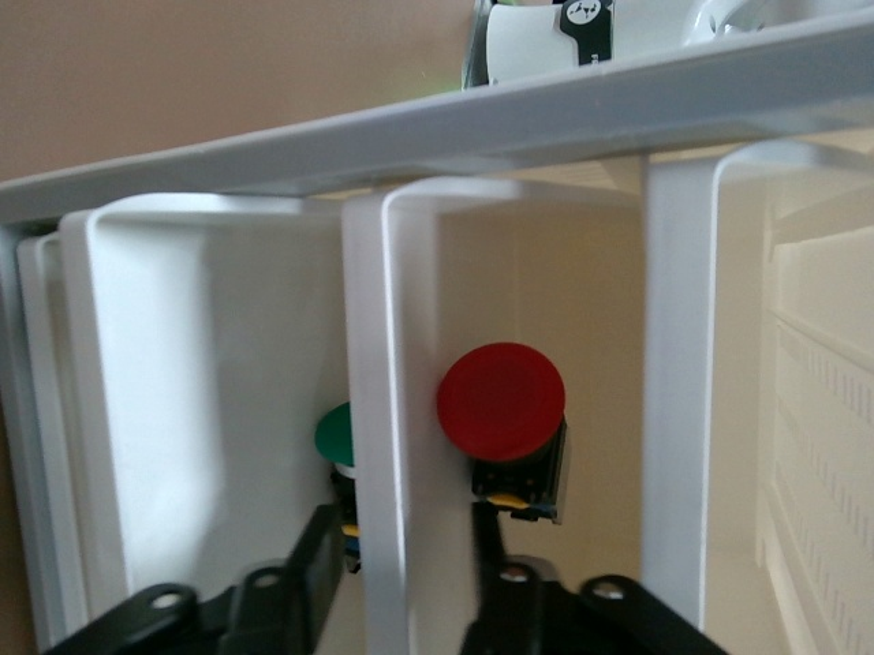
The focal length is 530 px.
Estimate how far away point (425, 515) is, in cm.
14.3
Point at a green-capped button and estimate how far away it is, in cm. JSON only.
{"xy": [335, 434], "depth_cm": 20.7}
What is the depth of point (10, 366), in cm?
17.8
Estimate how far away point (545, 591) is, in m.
0.11
